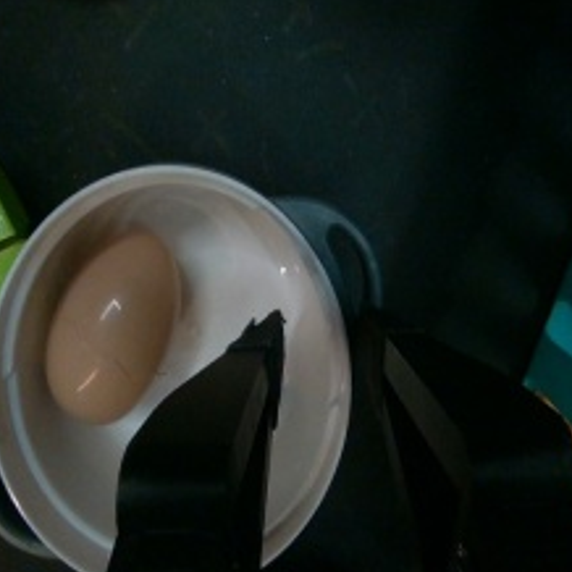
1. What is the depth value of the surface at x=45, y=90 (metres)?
0.164 m
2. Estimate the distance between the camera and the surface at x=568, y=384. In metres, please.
0.165 m
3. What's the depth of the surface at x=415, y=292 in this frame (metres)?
0.192 m
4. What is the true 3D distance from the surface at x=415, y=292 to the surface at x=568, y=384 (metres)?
0.068 m
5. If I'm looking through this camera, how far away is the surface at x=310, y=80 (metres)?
0.172 m
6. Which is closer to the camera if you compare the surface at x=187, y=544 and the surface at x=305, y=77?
The surface at x=187, y=544
